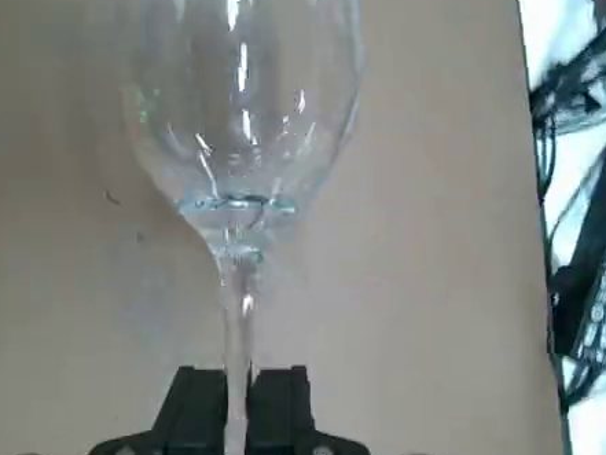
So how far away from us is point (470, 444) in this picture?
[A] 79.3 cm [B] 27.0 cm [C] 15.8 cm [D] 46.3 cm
D
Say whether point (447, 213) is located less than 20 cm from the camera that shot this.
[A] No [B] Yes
A
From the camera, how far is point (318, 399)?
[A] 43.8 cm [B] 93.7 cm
A
